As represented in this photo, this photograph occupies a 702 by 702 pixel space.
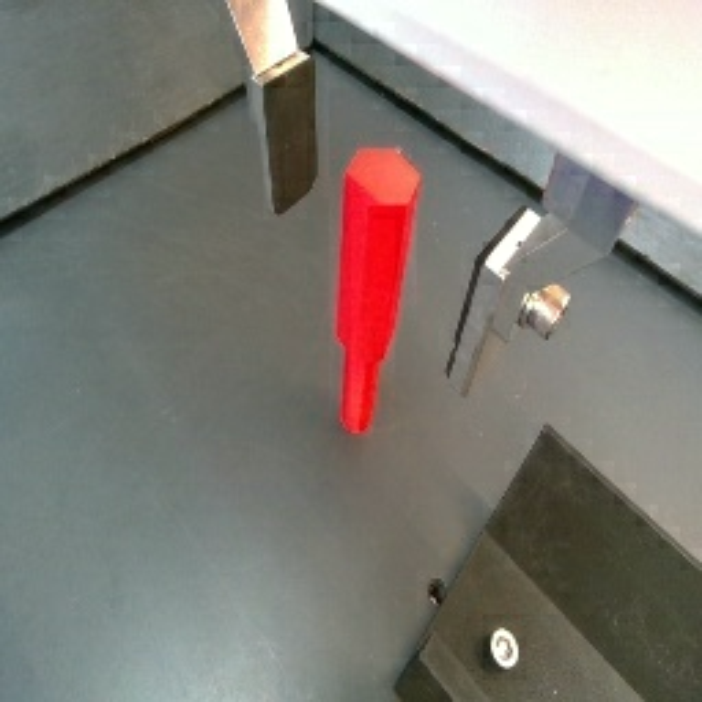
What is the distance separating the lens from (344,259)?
138mm

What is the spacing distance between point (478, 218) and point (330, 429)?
15.0cm

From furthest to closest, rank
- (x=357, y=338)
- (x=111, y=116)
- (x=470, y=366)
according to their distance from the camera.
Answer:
(x=111, y=116), (x=357, y=338), (x=470, y=366)

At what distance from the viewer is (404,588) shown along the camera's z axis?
168 millimetres

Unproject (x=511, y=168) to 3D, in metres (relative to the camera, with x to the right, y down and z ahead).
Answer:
(0.115, -0.095, 0.291)

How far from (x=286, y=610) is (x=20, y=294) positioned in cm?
19.0

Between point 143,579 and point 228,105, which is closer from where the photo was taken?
point 143,579

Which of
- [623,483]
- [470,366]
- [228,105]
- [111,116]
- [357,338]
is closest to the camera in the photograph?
[470,366]

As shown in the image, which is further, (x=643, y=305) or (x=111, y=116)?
(x=111, y=116)

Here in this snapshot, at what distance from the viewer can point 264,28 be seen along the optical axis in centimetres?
11.9

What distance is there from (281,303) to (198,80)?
0.530 ft

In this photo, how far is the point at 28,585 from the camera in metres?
0.162

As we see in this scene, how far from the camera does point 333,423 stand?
0.657ft

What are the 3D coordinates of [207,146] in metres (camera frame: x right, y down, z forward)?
(-0.094, -0.108, 0.296)

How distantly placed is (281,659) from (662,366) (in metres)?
0.219

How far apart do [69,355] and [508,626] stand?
0.217 metres

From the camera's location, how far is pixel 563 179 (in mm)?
91

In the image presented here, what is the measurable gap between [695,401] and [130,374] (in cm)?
28.3

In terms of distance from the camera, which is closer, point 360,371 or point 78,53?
point 360,371

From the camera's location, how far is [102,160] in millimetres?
273

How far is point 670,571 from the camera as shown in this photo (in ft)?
0.468

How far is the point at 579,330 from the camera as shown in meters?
0.234

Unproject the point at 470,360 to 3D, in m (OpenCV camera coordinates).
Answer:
(0.037, 0.001, 0.124)
